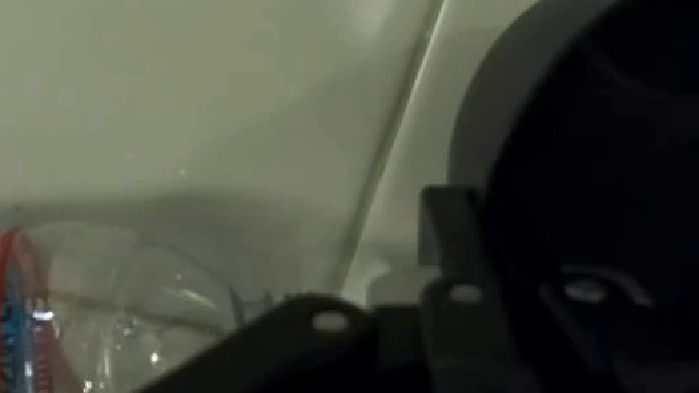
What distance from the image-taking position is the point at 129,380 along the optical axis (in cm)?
19.1

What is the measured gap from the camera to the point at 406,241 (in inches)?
9.36

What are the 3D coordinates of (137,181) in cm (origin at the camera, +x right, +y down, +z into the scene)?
(-4.8, -0.3, 21.9)

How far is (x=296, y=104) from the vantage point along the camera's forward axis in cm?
22.0

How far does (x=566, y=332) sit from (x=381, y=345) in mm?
23

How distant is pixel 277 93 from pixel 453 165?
0.045m

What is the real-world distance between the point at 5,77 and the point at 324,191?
0.076 m

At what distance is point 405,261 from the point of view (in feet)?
0.786

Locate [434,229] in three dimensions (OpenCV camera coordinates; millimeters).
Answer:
(13, 5, 154)

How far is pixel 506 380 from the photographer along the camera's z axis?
10.4cm

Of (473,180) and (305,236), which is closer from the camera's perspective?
(473,180)

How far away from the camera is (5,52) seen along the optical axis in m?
0.203

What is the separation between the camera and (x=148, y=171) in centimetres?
21.9

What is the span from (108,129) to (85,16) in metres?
0.026

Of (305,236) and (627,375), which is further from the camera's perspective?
(305,236)

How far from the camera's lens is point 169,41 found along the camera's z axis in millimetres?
209

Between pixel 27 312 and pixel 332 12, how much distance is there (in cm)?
9.0

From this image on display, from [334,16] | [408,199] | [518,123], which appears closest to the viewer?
[518,123]

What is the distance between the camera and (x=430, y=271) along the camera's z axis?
150 millimetres

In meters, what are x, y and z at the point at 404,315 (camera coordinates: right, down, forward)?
(0.007, 0.016, 0.134)

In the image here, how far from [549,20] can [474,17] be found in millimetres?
34

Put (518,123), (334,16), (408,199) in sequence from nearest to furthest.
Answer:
(518,123)
(334,16)
(408,199)

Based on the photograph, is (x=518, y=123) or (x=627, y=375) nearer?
(x=627, y=375)
